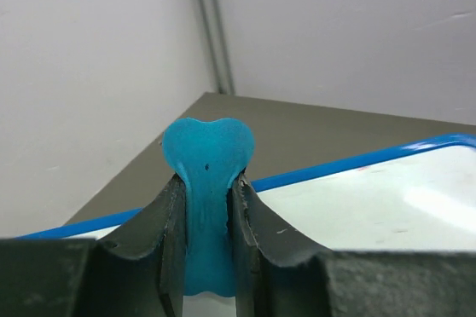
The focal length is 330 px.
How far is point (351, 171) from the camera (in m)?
0.159
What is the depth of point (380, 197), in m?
0.154
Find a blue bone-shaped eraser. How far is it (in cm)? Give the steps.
Pixel: (207, 153)
Edges: (208, 122), (208, 291)
Size in the image = 291 - 122 = 169 px
Real size ≈ 6.3 cm
Distance = focal length · real size / size in the image = 330 · 6.3 / 169 = 12.3 cm
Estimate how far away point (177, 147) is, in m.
0.129
